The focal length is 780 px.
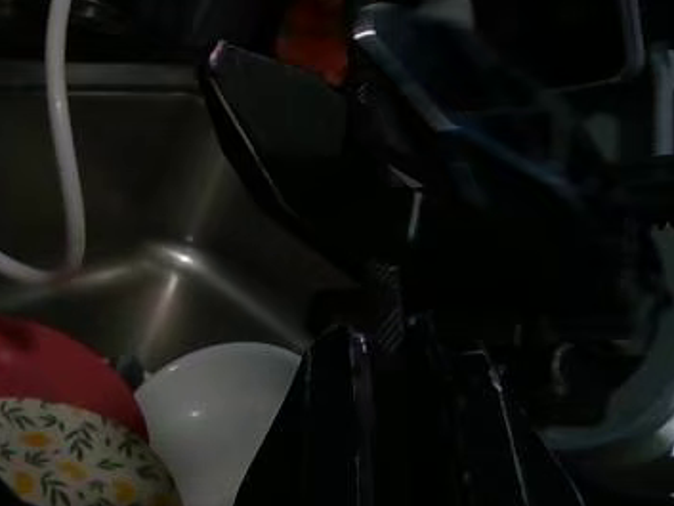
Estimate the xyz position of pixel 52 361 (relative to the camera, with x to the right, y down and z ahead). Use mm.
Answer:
(-193, 73, 530)

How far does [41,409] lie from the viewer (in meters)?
0.486

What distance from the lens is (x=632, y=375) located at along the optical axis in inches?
7.88

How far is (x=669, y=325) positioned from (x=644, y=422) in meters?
0.033

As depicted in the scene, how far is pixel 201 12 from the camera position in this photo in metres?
0.735

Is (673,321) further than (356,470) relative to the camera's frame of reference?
Yes

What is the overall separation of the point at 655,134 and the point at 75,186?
11.69 inches

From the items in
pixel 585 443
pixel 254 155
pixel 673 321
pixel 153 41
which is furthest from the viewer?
pixel 153 41

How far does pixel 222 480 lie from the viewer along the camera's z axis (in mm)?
535

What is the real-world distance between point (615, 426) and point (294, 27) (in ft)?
2.171

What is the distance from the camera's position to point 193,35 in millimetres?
738

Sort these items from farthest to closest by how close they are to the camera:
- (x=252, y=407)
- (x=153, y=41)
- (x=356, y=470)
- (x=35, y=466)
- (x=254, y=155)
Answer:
1. (x=153, y=41)
2. (x=252, y=407)
3. (x=35, y=466)
4. (x=254, y=155)
5. (x=356, y=470)

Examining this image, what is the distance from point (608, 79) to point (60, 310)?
0.535m

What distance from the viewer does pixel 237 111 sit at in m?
0.126

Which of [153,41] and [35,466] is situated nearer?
[35,466]

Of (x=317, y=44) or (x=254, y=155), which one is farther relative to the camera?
(x=317, y=44)

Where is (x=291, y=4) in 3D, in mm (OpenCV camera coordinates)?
(-46, -250, 763)

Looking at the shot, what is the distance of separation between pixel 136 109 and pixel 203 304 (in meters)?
0.190

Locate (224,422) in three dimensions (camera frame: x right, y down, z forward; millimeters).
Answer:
(-81, 121, 566)

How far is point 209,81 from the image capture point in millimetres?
130

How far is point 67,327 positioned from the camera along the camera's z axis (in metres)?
0.630

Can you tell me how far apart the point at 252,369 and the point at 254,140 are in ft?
1.539

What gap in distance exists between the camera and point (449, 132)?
0.380 feet
